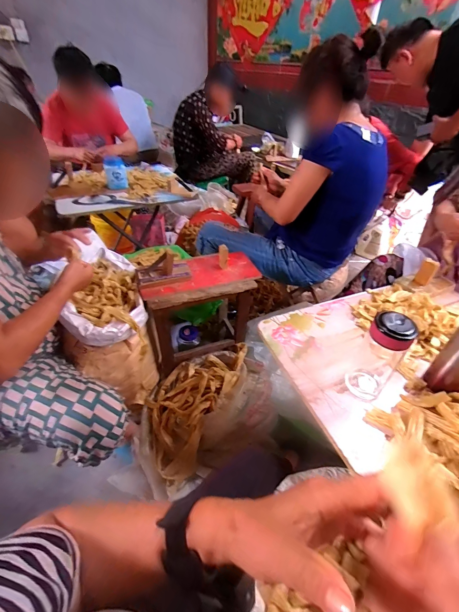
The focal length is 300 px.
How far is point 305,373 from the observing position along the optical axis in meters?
0.614

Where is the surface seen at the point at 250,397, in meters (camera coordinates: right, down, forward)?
(0.064, 0.276, 0.907)

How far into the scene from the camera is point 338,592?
15.9cm

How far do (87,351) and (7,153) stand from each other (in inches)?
21.03

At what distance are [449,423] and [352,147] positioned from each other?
0.741 metres

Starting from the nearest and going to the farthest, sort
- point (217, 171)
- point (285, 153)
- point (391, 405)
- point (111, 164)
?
1. point (391, 405)
2. point (111, 164)
3. point (217, 171)
4. point (285, 153)

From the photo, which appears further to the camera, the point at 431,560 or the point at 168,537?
the point at 168,537

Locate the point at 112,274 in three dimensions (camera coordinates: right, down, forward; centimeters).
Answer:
(-36.8, -10.1, 95.2)

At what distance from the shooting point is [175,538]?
25.0 centimetres

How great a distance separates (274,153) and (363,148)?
1.484 m

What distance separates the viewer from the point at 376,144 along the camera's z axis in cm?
89.9

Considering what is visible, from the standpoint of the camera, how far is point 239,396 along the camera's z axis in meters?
0.887

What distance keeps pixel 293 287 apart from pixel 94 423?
1146 millimetres

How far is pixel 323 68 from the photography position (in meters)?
0.886

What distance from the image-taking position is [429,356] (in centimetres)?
65.1

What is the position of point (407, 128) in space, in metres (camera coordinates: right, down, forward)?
(1.209, -1.205, 2.046)

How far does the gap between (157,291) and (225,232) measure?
428 millimetres

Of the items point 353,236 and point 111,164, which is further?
point 111,164

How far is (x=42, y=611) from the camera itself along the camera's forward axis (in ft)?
0.696

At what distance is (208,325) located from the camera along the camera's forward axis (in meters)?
1.374

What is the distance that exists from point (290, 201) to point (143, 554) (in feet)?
3.074

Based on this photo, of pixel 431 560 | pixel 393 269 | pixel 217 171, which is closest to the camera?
pixel 431 560

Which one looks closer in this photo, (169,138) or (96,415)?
(96,415)
